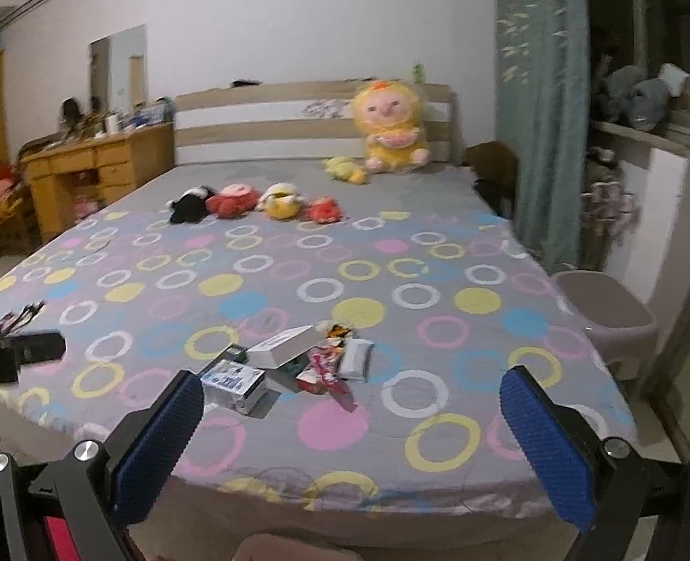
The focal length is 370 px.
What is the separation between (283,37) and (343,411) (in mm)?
2228

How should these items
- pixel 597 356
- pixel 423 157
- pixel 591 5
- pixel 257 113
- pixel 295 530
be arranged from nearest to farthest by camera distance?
pixel 295 530 < pixel 597 356 < pixel 591 5 < pixel 423 157 < pixel 257 113

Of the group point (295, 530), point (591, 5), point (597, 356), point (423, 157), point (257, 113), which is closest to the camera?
point (295, 530)

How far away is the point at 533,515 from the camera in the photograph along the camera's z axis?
409 mm

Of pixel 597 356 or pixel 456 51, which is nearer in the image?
pixel 597 356

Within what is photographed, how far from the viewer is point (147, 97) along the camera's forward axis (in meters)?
2.141

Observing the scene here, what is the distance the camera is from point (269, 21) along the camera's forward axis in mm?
1873

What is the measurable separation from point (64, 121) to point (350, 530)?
10.398 ft

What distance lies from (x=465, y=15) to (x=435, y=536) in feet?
7.955

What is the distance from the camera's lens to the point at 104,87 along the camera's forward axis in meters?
2.094

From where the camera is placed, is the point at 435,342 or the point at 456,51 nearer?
the point at 435,342

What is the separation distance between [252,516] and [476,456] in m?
0.364

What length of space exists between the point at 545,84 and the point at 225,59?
1916mm

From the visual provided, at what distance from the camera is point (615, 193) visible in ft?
3.284

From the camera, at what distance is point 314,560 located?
0.533 metres

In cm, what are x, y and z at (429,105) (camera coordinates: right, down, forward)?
(49.3, -102.2, 195.4)

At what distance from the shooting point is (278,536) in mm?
531

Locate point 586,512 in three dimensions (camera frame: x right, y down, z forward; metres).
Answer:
(0.059, 0.058, 0.063)

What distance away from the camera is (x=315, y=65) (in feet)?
6.546

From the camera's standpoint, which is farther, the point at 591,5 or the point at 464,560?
the point at 591,5

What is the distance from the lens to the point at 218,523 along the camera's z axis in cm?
54.4

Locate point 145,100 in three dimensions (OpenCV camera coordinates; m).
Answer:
(-1.446, -1.278, 2.151)

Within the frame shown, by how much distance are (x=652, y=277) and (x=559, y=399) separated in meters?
0.662
